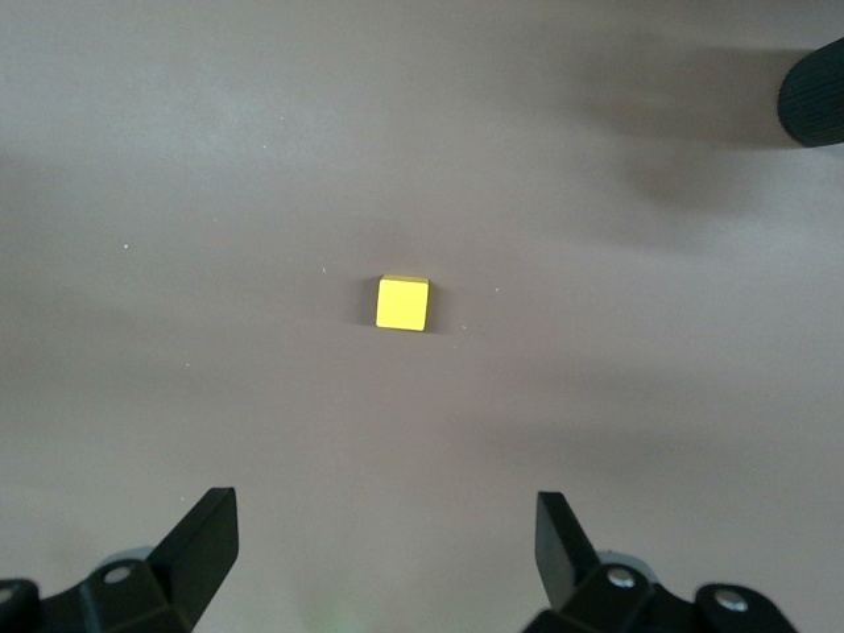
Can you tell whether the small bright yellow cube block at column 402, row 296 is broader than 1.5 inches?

Yes

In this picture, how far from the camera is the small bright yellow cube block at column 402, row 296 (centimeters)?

52.0 centimeters

